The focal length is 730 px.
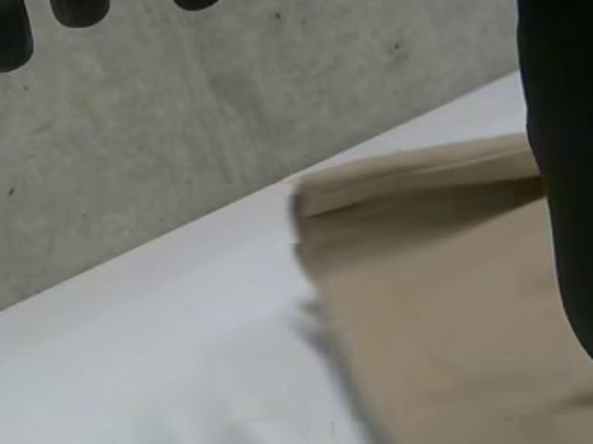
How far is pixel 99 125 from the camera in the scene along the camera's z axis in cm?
75.9

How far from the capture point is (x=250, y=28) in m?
0.810

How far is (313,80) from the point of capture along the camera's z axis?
857mm

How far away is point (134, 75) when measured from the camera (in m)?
0.764

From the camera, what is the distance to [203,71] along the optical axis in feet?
2.614

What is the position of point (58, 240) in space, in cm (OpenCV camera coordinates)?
(-25.7, 2.0, 76.7)

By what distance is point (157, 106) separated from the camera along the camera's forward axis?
78.2cm

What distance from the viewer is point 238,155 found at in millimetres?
838

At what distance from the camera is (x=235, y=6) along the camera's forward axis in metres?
0.796

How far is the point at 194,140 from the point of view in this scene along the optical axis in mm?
809
